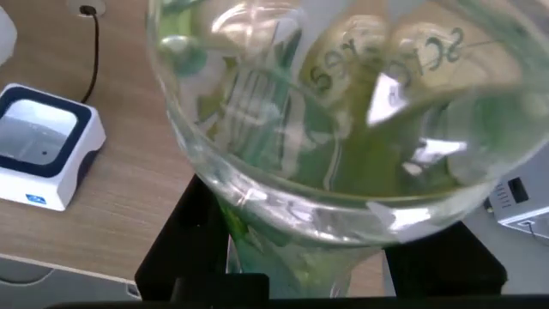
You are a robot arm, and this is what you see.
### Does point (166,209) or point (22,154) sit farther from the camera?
It would be point (166,209).

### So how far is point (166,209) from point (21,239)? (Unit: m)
approx 0.147 meters

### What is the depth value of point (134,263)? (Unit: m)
That's 0.323 meters.

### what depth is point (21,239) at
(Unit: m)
I'd say 0.289 meters.

